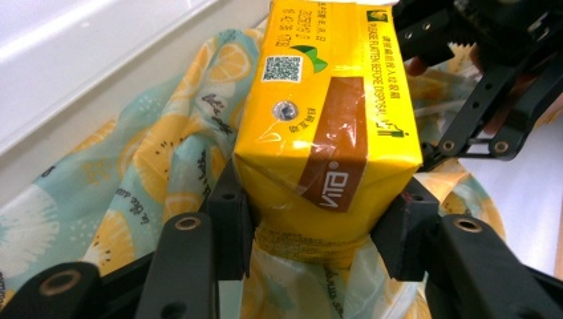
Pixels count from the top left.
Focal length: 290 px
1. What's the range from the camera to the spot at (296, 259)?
10.7cm
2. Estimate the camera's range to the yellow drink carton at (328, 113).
6.9cm
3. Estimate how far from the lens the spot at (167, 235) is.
6.5cm
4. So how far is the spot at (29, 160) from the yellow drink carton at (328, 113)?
12.3cm
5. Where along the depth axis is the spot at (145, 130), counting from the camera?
14.6cm
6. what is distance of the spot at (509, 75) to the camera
13.3cm
